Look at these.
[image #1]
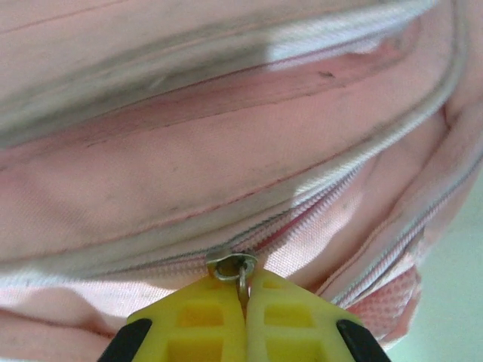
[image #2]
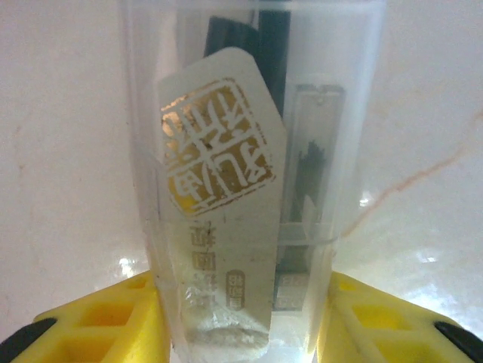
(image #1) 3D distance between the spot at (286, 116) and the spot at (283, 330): 0.068 meters
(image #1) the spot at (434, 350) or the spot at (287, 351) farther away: the spot at (434, 350)
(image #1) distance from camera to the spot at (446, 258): 0.176 meters
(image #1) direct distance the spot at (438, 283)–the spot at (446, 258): 0.016 meters
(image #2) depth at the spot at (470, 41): 0.066 meters
